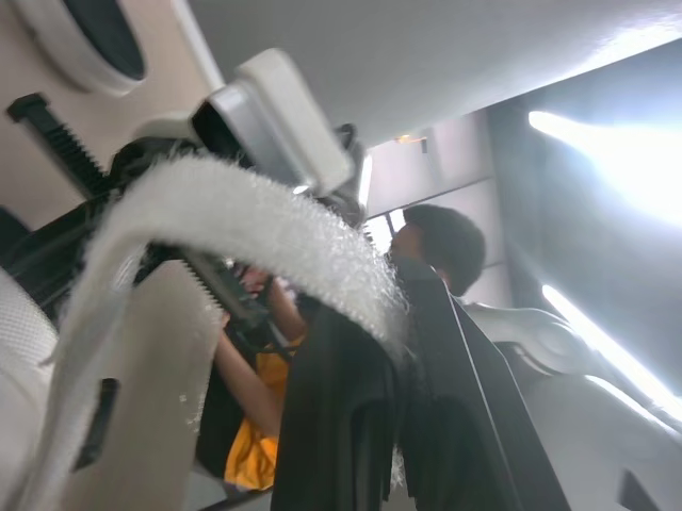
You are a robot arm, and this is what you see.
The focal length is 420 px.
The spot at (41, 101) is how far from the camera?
0.145 meters.
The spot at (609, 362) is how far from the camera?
0.300 meters.
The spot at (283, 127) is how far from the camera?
0.116 meters.
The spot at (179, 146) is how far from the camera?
0.138 meters.
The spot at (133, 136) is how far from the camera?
0.156 meters.
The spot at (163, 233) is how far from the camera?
0.067 meters.
